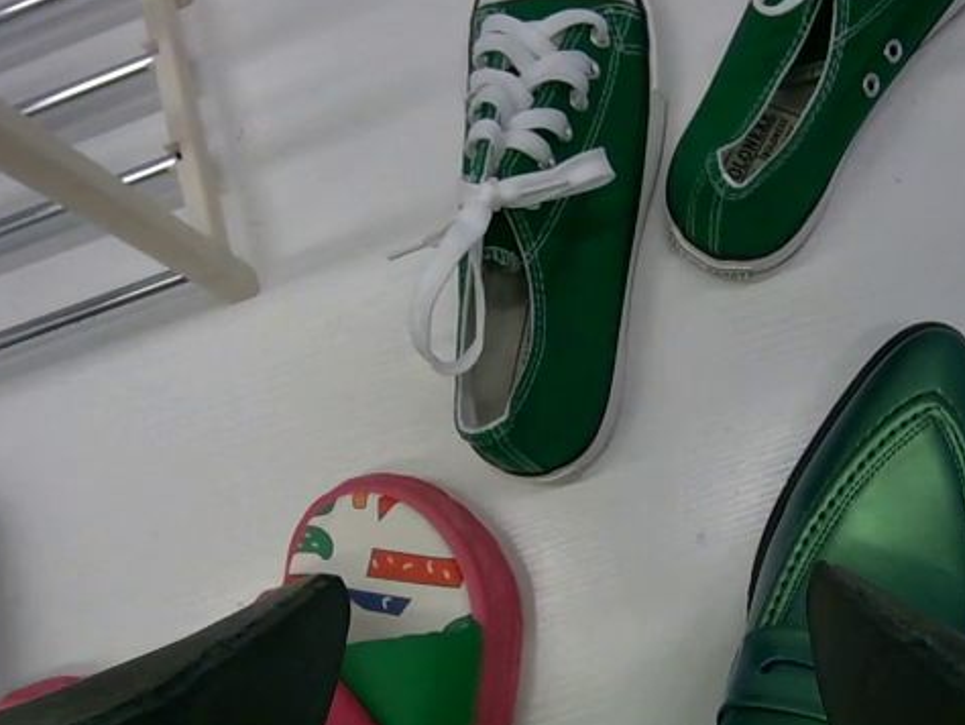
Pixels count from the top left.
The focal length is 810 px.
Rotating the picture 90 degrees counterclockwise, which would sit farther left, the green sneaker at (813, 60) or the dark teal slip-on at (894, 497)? the green sneaker
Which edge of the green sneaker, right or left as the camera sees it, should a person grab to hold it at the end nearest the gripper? left
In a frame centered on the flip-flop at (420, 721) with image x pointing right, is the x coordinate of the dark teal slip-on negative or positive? positive
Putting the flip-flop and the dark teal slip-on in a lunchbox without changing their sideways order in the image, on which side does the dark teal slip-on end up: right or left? right
